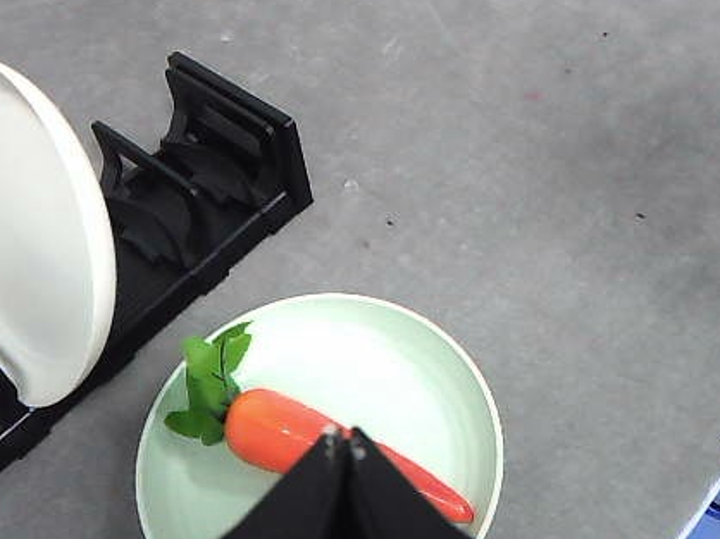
What's the spatial distance between the plate at [426, 381] and point [197, 140]? Round it.
=> 25 cm
In this picture, how far from the camera is point [173, 71]? Round it.
=> 54 cm
In three-dimensional space, how far apart are point [383, 407] and point [52, 531]? Round it.
=> 20 cm
Which lies at a shorter distance from the camera: the plate at [426, 381] or point [197, 140]?
=> the plate at [426, 381]
Is the distance from the camera to point [52, 531] greater than the distance to point [205, 147]? (yes/no)
=> no
Point [383, 407] or point [505, 192]: which one is farther away from the camera?
=> point [505, 192]
